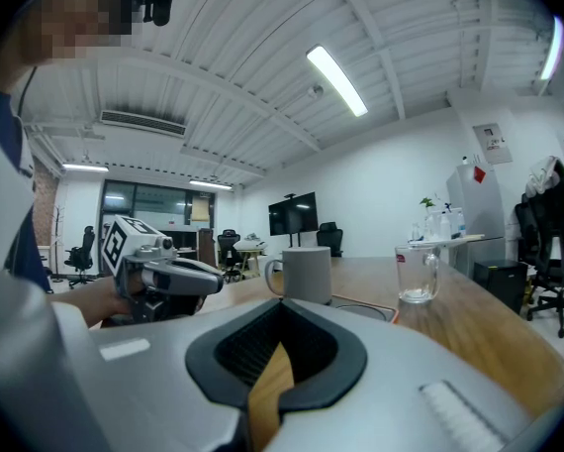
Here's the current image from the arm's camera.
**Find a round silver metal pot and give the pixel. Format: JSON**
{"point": null}

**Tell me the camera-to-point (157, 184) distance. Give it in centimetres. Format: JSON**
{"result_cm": 364}

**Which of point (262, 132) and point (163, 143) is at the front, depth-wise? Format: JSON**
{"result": "point (163, 143)"}

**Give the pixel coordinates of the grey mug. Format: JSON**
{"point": [306, 274]}

